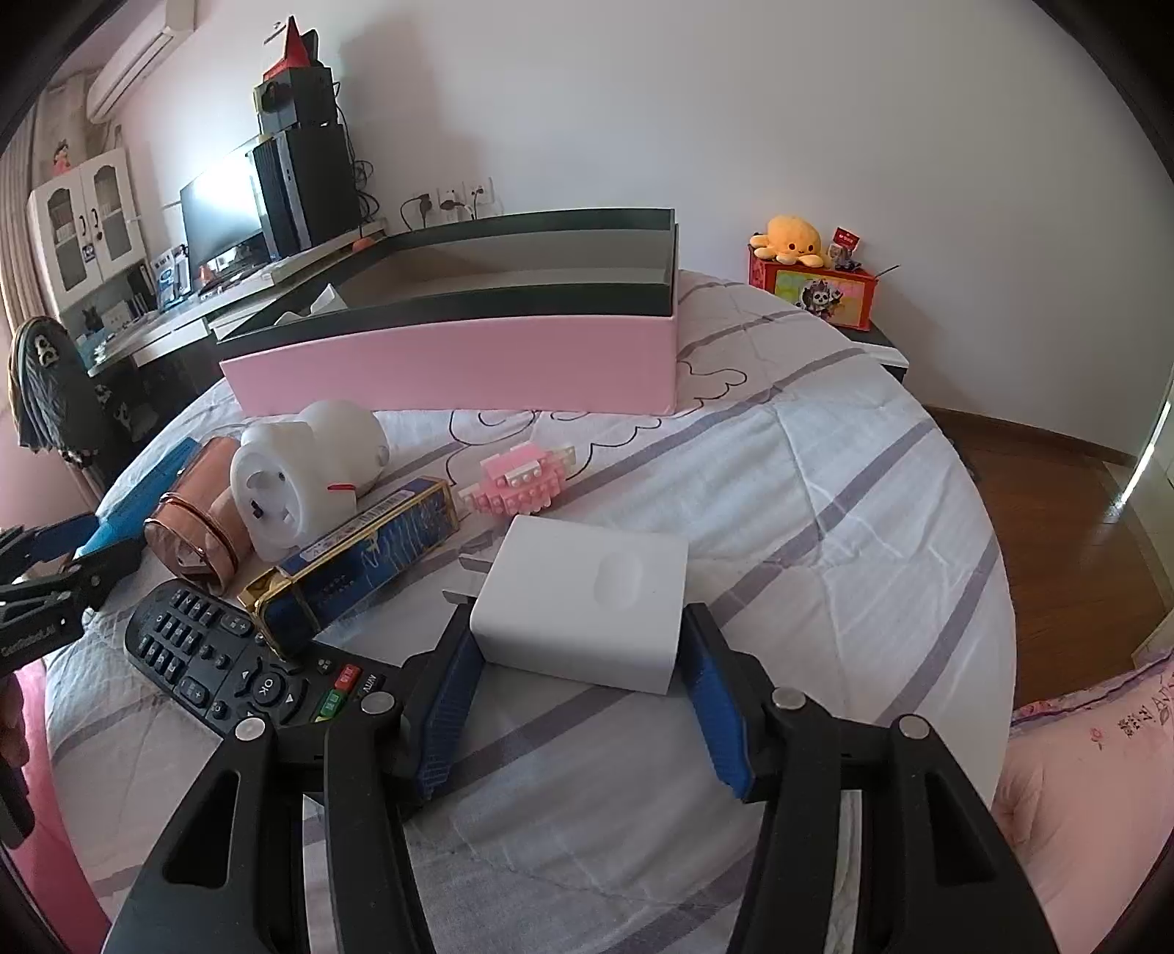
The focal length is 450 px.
(1) Seen from the camera, does reaching the black remote at (210, 684) from its right put the hand between the white block at (577, 601) and the black remote at (210, 684)?
Solution: yes
(2) If this picture were rotated 90 degrees counterclockwise, which of the black remote at (210, 684) or the pink brick toy at (527, 475) would be further left?
Solution: the pink brick toy
(3) If the black remote at (210, 684) were packed so it is in the same image column as the white block at (577, 601), would that mean pushing it right?
Solution: yes
